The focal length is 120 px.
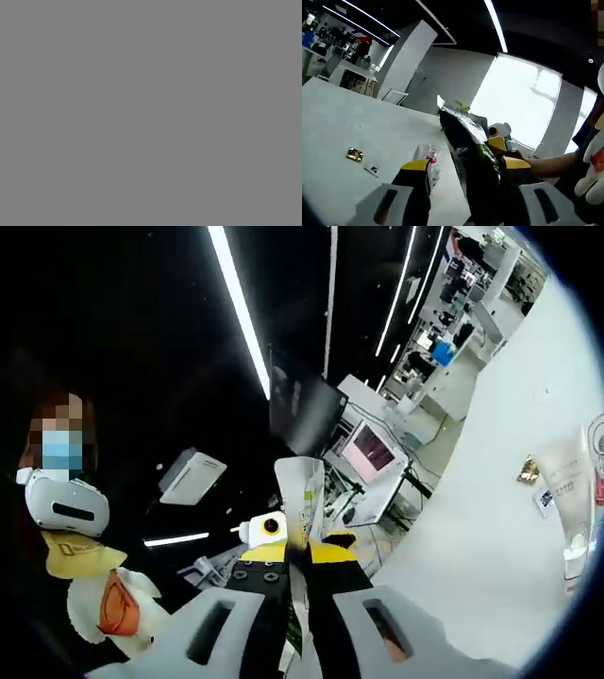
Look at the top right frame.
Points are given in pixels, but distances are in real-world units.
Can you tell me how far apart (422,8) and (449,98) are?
8.185 feet

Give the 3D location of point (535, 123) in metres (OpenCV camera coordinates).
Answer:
(1.651, 0.241, 1.973)

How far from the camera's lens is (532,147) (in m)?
1.921

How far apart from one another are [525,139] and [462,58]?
2.588m

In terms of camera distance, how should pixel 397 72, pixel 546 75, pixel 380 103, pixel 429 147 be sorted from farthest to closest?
pixel 397 72
pixel 546 75
pixel 380 103
pixel 429 147

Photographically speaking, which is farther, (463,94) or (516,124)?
(463,94)

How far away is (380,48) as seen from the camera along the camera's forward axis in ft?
13.753

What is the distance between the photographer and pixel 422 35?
8.362 ft

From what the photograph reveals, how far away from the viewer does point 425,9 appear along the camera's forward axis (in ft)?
6.348

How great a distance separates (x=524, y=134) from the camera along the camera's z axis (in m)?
2.063

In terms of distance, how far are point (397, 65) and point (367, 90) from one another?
116.5cm

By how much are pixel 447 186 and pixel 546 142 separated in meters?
2.260

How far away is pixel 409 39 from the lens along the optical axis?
2.361 meters

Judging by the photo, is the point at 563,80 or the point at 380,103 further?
the point at 563,80

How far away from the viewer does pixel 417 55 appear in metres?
2.797

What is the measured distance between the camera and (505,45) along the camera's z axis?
1.963 metres

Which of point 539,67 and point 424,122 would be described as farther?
point 539,67

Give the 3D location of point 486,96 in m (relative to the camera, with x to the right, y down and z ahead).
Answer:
(0.761, -0.376, 2.613)

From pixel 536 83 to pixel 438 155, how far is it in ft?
8.587

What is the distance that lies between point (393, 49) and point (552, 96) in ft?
13.088

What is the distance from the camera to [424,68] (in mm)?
3633

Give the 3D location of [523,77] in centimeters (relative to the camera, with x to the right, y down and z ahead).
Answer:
(156.6, -78.5, 222.0)

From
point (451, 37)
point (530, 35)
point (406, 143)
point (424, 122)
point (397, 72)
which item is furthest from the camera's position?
point (451, 37)
